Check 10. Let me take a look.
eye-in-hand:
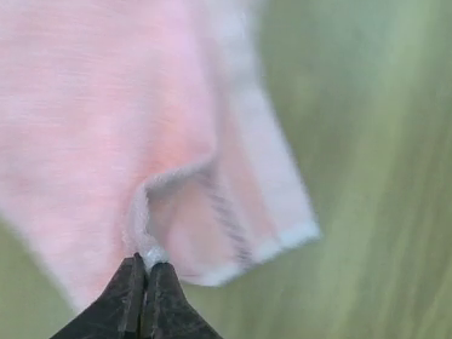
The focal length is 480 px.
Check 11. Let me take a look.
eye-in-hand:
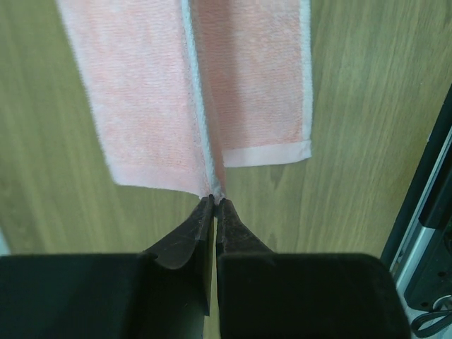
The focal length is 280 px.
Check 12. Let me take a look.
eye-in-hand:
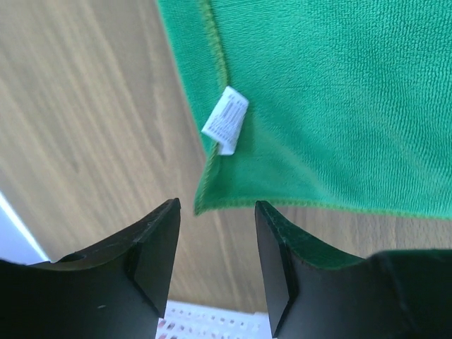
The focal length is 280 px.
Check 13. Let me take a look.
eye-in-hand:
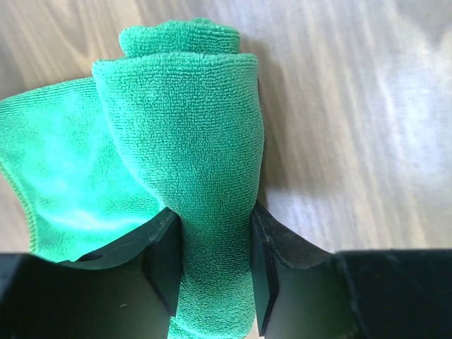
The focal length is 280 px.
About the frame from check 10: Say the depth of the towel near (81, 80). Looks like 19.7 cm.
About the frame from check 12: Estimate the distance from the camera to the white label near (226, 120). Roughly 13.4 cm from the viewpoint.
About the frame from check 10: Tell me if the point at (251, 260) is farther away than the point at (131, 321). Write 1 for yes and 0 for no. 1
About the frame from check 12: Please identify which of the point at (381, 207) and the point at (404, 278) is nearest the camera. The point at (404, 278), by the look of it.
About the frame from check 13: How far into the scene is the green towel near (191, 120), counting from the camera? Its depth is about 10.9 cm.
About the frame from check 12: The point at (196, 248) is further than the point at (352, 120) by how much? 9.7 cm farther.
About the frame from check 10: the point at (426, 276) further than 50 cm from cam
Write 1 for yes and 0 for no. 0
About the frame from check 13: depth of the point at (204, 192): The camera is 11.6 cm from the point at (204, 192).
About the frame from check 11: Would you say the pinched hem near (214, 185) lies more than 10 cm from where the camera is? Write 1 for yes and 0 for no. 1
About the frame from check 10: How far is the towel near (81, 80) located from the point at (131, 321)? About 13.3 cm.
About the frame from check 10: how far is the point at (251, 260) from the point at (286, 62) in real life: They're about 8.5 cm apart.
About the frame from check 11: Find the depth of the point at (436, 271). It's 24.7 cm away.
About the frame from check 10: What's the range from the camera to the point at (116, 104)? 19.9 cm from the camera.
